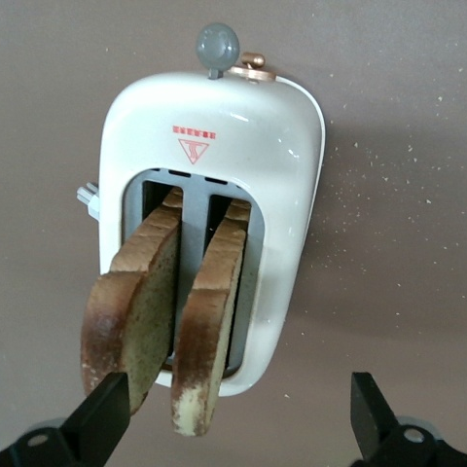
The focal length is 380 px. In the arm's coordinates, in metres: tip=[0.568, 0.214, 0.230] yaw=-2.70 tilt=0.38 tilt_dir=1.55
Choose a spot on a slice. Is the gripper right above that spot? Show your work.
Slice: at (201, 344)
Spot straight below the gripper: (269, 287)
Offset right in the image ≈ -0.019 m
Offset up in the image ≈ 0.011 m (as if seen from straight overhead; perspective puts the point's pixel below the landing spot)
Image right, in the arm's axes = (cos(yaw), sin(yaw)) = (cos(-2.70), sin(-2.70)) = (-0.904, -0.427)
Image up, in the arm's axes = (-sin(yaw), cos(yaw)) = (0.427, -0.904)
Move = offset right × image right + offset up × image up = -0.019 × (-0.904, -0.427) + 0.011 × (0.427, -0.904) = (0.022, -0.002) m
New position = tip + move = (0.568, 0.214) + (0.022, -0.002) = (0.590, 0.212) m
Length of the move = √(0.022² + (-0.002)²) = 0.022 m
Lined up (within 0.02 m)? 0.022 ≥ 0.02, so no
